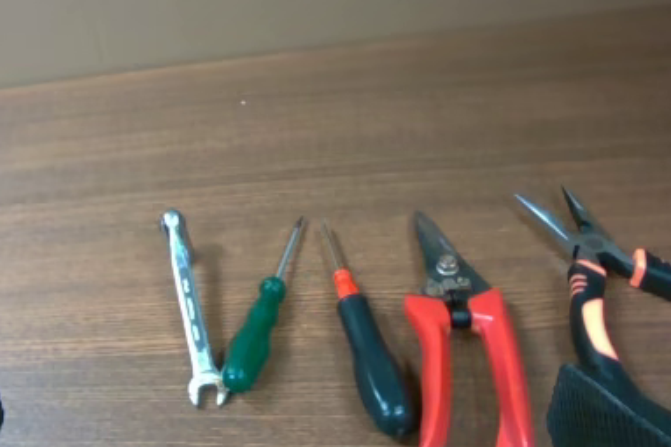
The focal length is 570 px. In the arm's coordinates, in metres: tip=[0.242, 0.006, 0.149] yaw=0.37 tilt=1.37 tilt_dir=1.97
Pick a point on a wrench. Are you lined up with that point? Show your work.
Wrench: at (186, 304)
Spot straight below the gripper: below the image
Offset right in the image ≈ -0.070 m
Offset up in the image ≈ 0.157 m
Image right, in the arm's axes = (cos(yaw), sin(yaw)) = (cos(0.37), sin(0.37)) = (0.932, 0.362)
Image up, in the arm's axes = (-sin(yaw), cos(yaw)) = (-0.362, 0.932)
Move = offset right × image right + offset up × image up = -0.070 × (0.932, 0.362) + 0.157 × (-0.362, 0.932) = (-0.122, 0.121) m
Goal = tip + move = (0.242, 0.006) + (-0.122, 0.121) = (0.120, 0.127) m
Distance to move = √((-0.122)² + 0.121²) = 0.172 m
Lined up (within 0.02 m)? 0.172 ≥ 0.02, so no
